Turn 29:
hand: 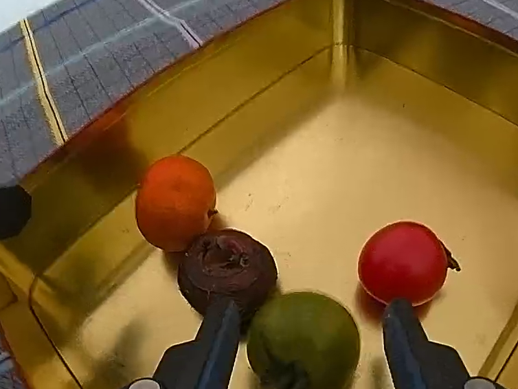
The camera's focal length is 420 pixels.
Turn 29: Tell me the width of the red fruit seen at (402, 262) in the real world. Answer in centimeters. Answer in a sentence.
In reality, the red fruit seen at (402, 262) is 3.2 centimetres wide.
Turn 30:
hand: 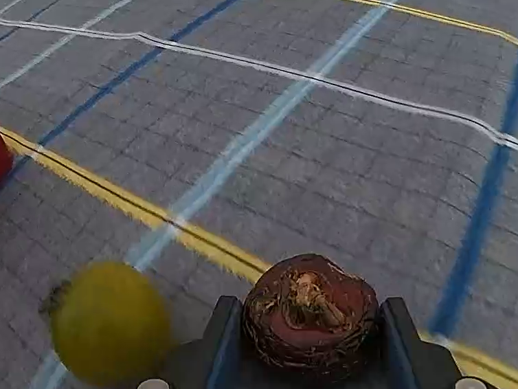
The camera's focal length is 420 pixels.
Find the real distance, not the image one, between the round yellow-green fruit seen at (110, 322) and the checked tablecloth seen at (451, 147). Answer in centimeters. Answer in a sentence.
The round yellow-green fruit seen at (110, 322) and the checked tablecloth seen at (451, 147) sit about 14.9 centimetres from each other.
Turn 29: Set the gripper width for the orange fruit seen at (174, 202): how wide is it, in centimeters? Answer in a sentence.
A grasp on the orange fruit seen at (174, 202) requires a jaw opening of about 3.2 centimetres.
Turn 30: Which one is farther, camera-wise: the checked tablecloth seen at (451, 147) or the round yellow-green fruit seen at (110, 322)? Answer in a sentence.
Between the round yellow-green fruit seen at (110, 322) and the checked tablecloth seen at (451, 147), the one that lies farther from the camera is the checked tablecloth.
